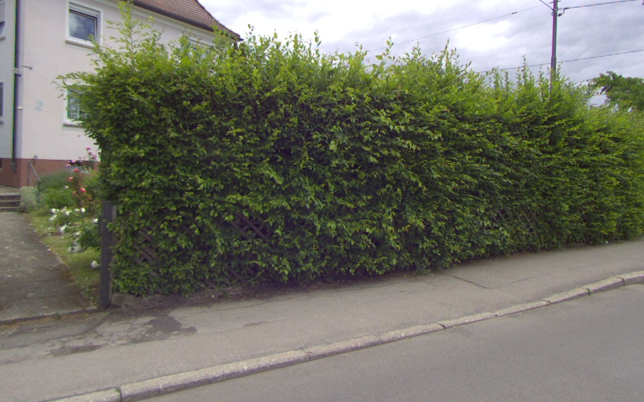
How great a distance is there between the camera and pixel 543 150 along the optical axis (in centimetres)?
871

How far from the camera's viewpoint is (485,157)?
794 centimetres

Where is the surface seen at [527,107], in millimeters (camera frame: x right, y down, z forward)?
(3643, -1607, 8261)

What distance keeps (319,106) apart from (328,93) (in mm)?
280

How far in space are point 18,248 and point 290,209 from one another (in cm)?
497

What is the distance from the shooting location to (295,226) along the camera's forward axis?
244 inches

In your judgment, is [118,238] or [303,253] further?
[303,253]

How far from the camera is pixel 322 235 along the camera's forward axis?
639 centimetres

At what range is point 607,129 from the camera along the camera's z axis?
9.79 m

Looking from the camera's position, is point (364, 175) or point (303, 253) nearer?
point (303, 253)

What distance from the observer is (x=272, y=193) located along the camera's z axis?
598cm

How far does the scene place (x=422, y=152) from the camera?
7.13m

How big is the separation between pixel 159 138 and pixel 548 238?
7.62 m

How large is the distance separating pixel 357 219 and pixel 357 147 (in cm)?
99

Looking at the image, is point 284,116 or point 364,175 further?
point 364,175

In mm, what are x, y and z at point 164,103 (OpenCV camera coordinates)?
(-1807, -1069, 5197)

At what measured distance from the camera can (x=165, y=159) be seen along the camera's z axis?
17.1 ft

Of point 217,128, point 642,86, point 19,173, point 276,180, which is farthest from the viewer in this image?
point 642,86

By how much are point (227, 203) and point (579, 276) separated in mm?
5165

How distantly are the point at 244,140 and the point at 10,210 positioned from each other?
31.5ft

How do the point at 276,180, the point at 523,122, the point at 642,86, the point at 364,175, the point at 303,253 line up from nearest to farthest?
1. the point at 276,180
2. the point at 303,253
3. the point at 364,175
4. the point at 523,122
5. the point at 642,86

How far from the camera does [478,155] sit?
7887 millimetres

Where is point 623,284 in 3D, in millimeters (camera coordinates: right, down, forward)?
(4304, 1132, 6803)
